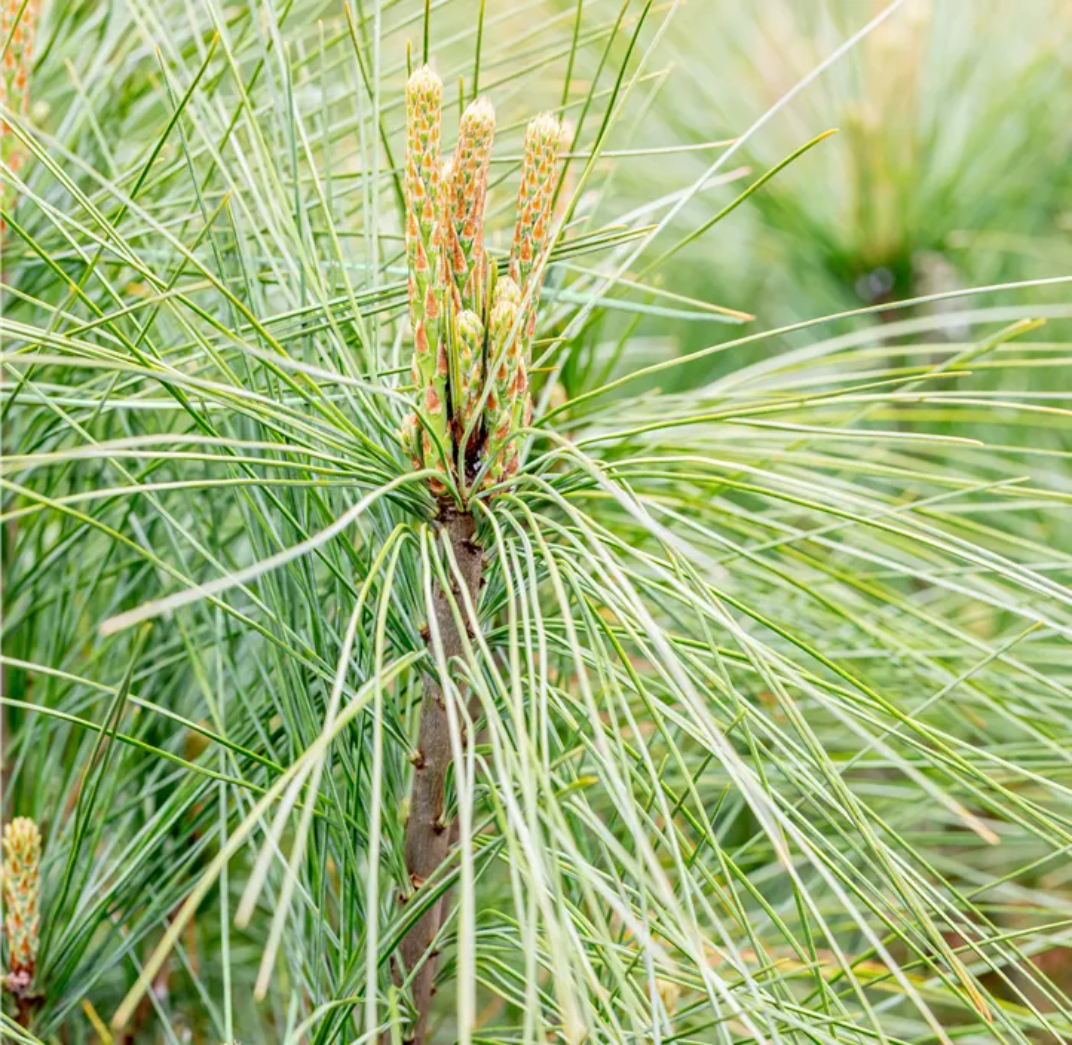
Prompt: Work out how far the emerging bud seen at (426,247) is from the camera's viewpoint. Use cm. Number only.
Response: 46.1

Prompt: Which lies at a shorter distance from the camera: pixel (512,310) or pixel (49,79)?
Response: pixel (512,310)

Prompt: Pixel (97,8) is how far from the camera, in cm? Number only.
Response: 65.2

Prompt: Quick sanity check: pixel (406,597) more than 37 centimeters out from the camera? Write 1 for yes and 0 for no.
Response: 1

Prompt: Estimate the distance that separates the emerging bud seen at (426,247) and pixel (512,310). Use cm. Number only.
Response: 2.8

